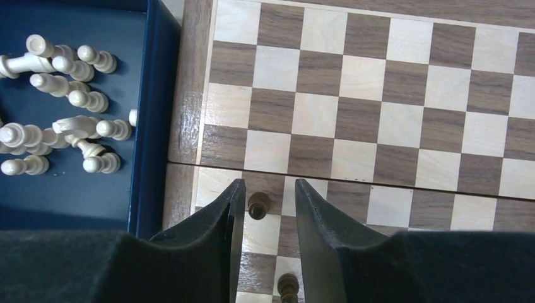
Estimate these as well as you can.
How far are you from the blue tray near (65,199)? Measure from the fingertips. -> 0.180 metres
Measure the sideways offset of the chessboard near (370,102) from the jaws. -> right: 0.071 metres
What's the z-distance of the chessboard near (370,102) from the camera? -> 0.193 metres
